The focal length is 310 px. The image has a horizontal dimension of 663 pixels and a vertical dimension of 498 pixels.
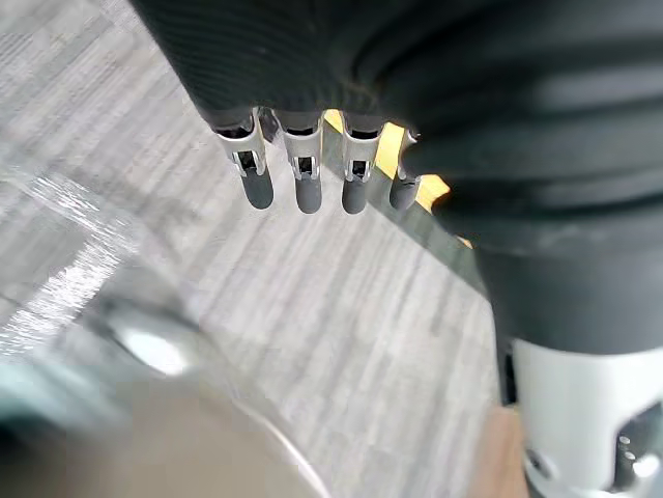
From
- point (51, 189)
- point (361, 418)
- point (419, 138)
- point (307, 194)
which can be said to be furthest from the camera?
point (361, 418)

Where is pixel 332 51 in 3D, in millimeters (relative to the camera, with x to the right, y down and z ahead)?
(-2, -37, 56)

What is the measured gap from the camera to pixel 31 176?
48.6 cm

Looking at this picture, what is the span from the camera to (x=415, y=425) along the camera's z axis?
77.1 centimetres

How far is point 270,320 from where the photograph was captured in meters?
0.631

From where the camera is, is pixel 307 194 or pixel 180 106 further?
pixel 180 106

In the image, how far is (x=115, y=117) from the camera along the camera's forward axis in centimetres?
54.9

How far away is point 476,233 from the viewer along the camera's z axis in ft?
0.170

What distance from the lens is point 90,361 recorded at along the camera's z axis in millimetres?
489

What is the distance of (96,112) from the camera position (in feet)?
1.763

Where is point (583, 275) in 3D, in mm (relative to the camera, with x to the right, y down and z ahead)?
(33, 2, 43)

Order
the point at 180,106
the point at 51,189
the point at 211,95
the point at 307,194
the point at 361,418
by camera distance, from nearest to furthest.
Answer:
1. the point at 211,95
2. the point at 307,194
3. the point at 51,189
4. the point at 180,106
5. the point at 361,418

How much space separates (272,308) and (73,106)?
0.485 meters

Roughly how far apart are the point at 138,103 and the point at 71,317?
0.384m

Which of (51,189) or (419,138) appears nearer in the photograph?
(419,138)

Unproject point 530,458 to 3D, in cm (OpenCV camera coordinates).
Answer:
(3.3, 3.5, 5.4)

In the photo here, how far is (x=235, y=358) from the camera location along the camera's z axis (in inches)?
23.22

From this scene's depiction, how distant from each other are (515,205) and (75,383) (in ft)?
2.102

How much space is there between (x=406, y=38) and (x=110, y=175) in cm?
64.0

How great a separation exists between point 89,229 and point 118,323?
15.9 cm

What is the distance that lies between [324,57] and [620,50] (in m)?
0.044

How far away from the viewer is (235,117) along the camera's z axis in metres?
0.097

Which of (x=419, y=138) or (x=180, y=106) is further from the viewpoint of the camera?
(x=180, y=106)
